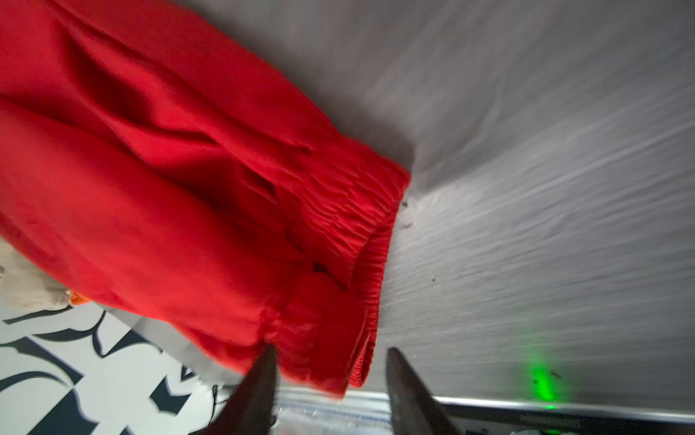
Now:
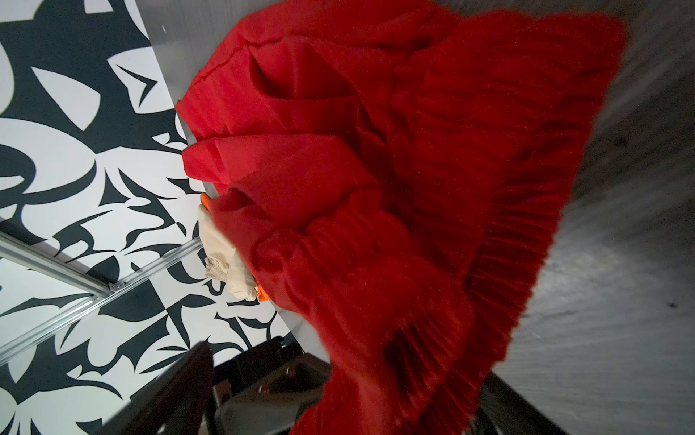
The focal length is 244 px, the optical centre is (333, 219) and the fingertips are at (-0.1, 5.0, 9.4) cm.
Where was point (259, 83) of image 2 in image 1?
[70, 64]
